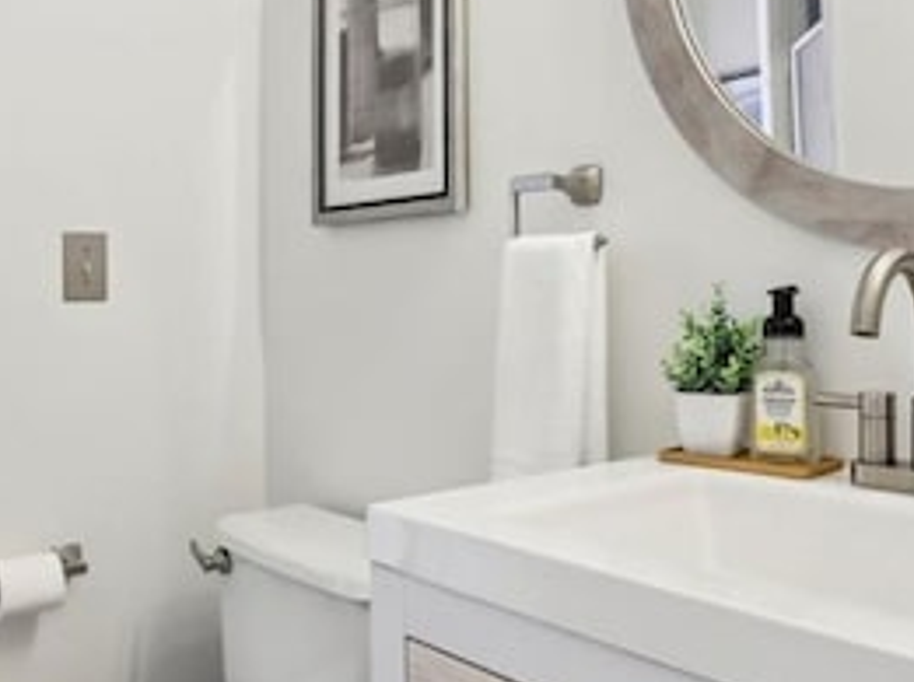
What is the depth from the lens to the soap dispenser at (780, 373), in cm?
108.9
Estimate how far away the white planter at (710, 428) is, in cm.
113.6
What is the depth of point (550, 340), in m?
1.268
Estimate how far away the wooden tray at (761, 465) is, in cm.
108.7
